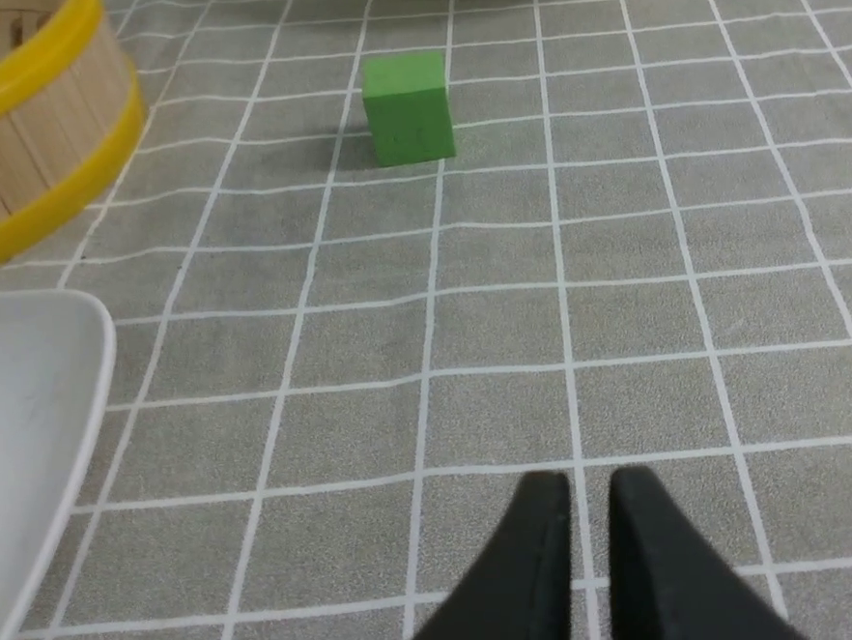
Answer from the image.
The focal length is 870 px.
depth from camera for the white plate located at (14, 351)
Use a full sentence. In this image, the depth of the white plate located at (14, 351) is roughly 30.2 cm.
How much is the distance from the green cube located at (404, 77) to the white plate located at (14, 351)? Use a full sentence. The distance separating the green cube located at (404, 77) and the white plate located at (14, 351) is roughly 18.7 cm.
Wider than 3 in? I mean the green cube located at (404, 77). no
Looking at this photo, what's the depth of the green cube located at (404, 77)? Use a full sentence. The green cube located at (404, 77) lies at roughly 38.6 cm from the camera.
